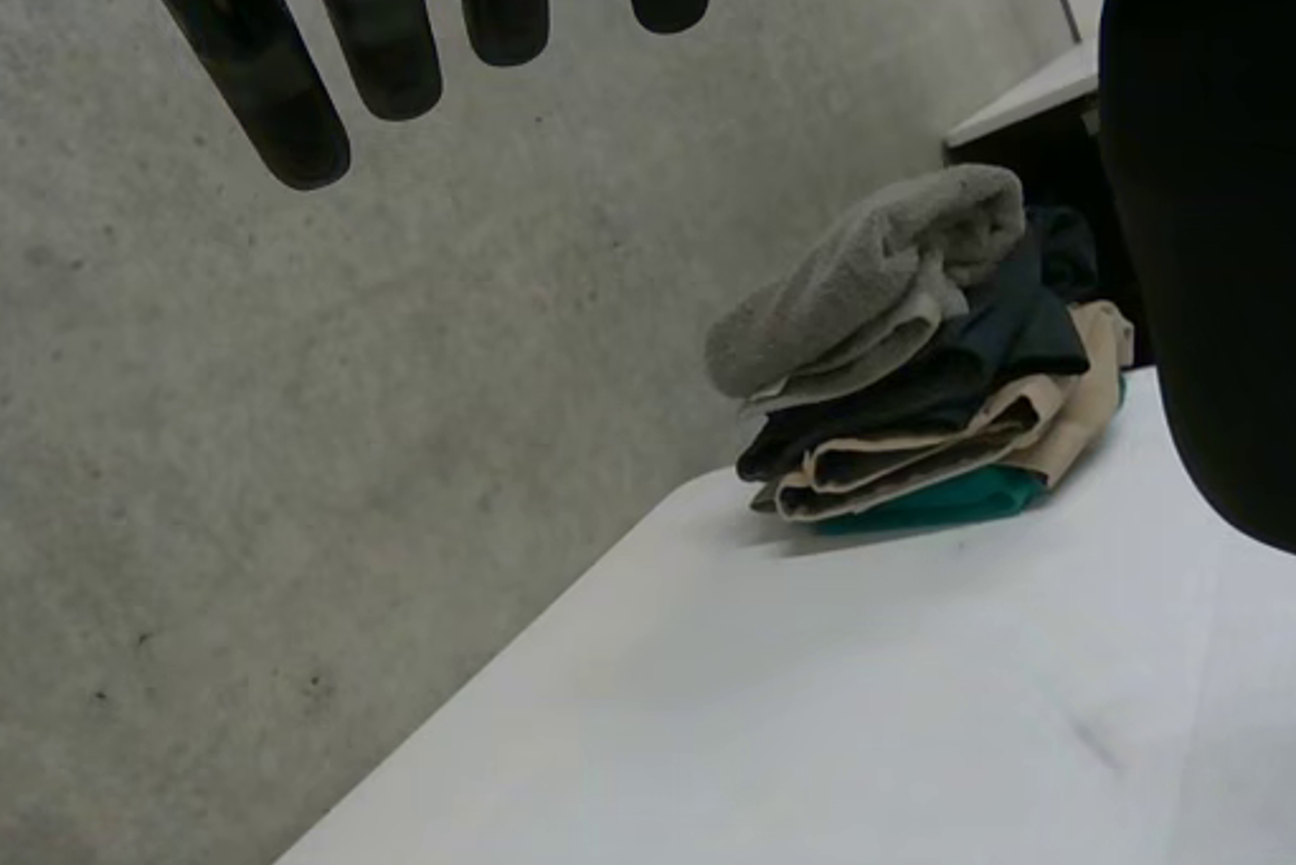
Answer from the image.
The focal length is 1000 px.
Input: If only the right half of the picture were blacked out, would the grey towel at pixel 934,232 be mostly blacked out too?
[1] no
[2] yes
Output: [2] yes
Input: Suppose the tan cloth at pixel 1036,422 gets bumped rightward in the photo. Does that move it toward the centre?
[1] no
[2] yes
Output: [1] no
